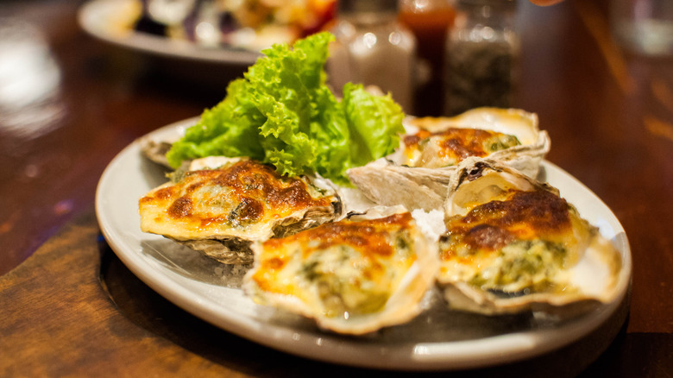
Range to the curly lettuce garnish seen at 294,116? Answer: It's 44.4 cm away.
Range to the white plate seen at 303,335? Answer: It's 31.5 cm away.
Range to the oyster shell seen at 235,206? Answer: It's 38.5 cm away.
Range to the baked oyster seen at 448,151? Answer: It's 42.7 cm away.
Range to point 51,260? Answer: It's 40.1 cm away.
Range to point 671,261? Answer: It's 41.3 cm away.
